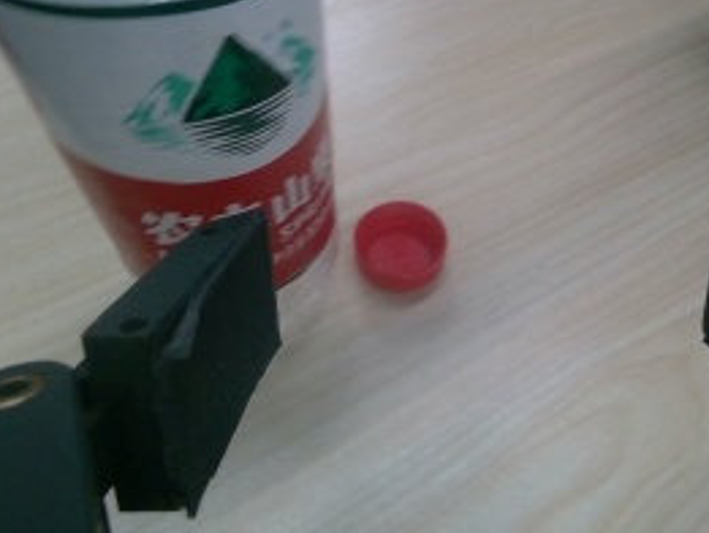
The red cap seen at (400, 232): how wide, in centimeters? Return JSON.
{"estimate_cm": 3.2}
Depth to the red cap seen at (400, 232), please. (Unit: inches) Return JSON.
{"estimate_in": 8.5}
